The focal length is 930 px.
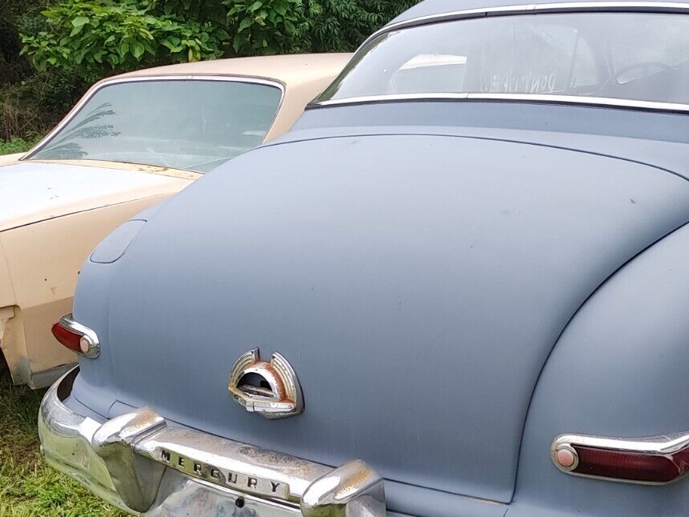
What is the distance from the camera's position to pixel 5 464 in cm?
358

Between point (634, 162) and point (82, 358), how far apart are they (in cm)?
149

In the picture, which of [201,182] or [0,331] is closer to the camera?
[201,182]

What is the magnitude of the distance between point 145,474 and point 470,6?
1.78 metres

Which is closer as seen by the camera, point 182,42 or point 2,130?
point 182,42

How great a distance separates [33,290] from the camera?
3251 millimetres

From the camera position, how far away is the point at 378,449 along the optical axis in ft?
6.10

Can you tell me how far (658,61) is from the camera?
250 centimetres

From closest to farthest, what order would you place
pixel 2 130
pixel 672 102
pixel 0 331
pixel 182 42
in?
1. pixel 672 102
2. pixel 0 331
3. pixel 182 42
4. pixel 2 130

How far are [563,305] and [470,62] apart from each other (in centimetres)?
129

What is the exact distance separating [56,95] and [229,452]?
16.6 m

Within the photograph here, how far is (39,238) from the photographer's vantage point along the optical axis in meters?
3.30

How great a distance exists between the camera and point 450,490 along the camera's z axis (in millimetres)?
1780

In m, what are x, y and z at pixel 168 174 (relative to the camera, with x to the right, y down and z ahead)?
(-0.71, -0.34, 3.97)

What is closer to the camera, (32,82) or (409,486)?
(409,486)

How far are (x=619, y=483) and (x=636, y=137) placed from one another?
1.01 m

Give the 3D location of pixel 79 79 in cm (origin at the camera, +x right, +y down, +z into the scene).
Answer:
(-434, -293, 1637)

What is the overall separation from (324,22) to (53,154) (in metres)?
7.72

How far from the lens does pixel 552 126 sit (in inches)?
94.8

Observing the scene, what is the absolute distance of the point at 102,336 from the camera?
2417 millimetres

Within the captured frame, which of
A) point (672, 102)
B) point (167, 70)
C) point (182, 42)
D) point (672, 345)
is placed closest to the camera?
point (672, 345)

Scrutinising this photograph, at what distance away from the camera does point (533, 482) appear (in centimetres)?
169

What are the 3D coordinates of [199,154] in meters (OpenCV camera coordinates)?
(-0.62, -0.44, 4.19)
